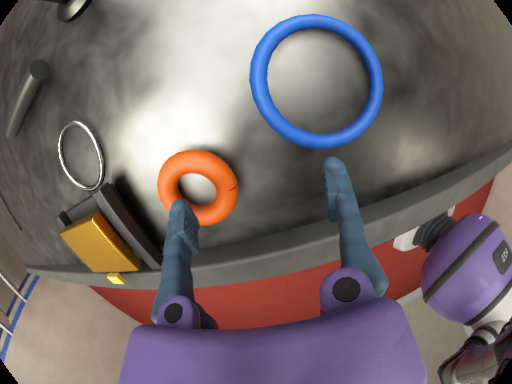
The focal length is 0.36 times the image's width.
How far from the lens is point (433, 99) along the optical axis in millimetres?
127

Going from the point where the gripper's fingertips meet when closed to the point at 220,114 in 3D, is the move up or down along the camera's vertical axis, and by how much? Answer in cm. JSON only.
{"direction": "up", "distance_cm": 6.8}

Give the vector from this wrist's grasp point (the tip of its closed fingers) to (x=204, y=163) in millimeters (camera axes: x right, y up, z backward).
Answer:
(-42, 25, -13)

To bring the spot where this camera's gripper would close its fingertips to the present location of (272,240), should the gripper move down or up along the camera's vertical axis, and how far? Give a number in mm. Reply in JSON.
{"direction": "down", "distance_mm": 55}

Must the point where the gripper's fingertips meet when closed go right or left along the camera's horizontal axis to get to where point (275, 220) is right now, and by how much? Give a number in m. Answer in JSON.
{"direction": "right", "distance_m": 0.023}

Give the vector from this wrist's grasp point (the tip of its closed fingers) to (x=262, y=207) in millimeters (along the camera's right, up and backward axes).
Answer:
(8, -15, -64)

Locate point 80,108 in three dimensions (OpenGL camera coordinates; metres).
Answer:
(-0.198, 0.094, -0.124)

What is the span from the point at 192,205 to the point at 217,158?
0.061 m

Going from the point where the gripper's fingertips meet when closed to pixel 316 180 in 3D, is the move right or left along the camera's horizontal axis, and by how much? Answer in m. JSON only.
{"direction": "right", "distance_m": 0.064}

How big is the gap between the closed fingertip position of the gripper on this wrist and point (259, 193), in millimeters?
55

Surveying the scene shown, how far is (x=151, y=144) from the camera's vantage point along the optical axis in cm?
15.7

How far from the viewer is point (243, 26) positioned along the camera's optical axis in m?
0.106

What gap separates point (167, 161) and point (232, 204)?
0.239 ft

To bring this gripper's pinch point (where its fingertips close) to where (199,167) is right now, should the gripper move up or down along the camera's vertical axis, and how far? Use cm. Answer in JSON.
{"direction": "up", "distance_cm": 2.2}

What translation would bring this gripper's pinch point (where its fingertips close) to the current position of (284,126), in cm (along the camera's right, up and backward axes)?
(2.4, 5.4, -0.5)

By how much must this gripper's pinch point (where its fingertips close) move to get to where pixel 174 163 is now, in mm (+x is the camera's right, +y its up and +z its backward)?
(-70, 26, -12)

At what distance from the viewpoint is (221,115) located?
14.7cm

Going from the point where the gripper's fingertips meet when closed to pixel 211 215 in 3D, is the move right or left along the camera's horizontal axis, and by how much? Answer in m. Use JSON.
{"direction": "left", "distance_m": 0.043}

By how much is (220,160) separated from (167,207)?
7.4 cm

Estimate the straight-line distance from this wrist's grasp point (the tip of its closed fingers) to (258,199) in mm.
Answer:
59
